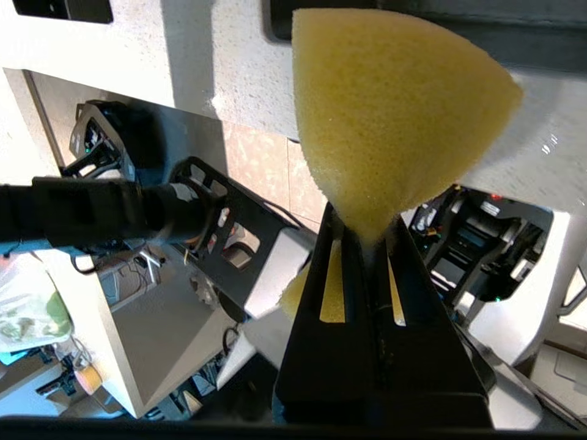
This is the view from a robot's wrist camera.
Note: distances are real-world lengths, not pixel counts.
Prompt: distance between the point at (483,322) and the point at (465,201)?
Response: 35.4 cm.

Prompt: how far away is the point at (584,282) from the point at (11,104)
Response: 142.6 cm.

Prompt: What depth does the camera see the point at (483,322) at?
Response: 107.1 cm.

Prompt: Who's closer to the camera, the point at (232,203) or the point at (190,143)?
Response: The point at (232,203).

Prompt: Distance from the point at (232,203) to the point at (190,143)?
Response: 159.3 cm.

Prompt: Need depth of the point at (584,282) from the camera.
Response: 88.7 cm.

